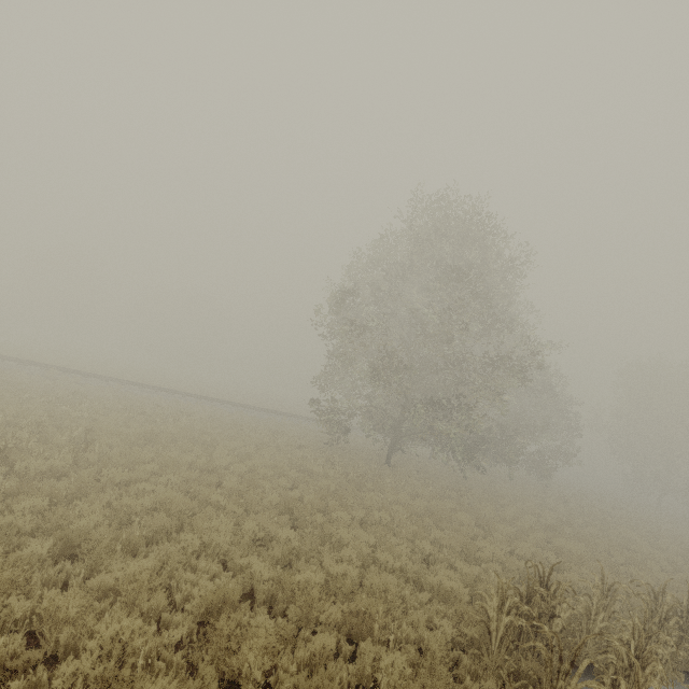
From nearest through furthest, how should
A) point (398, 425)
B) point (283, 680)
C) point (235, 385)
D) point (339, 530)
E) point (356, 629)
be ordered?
point (283, 680), point (356, 629), point (339, 530), point (398, 425), point (235, 385)

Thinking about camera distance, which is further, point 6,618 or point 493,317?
point 493,317

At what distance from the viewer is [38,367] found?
2438cm

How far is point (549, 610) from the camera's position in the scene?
6855mm

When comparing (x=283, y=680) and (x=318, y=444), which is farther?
(x=318, y=444)

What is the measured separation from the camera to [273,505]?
36.0 ft

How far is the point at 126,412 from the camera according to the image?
18453 mm

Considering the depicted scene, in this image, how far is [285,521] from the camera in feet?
31.7

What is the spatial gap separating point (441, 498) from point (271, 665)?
14313mm

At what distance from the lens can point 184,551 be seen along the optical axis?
719 centimetres

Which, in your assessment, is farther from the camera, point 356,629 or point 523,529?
point 523,529

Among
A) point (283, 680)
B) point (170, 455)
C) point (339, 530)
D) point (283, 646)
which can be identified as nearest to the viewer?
point (283, 680)

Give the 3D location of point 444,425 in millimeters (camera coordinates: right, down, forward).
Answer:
(5375, 4387, 18594)

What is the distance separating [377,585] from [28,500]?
7.61 m

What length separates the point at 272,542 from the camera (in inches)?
338

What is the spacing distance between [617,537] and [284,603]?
2102cm

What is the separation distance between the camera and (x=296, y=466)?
16.7 m
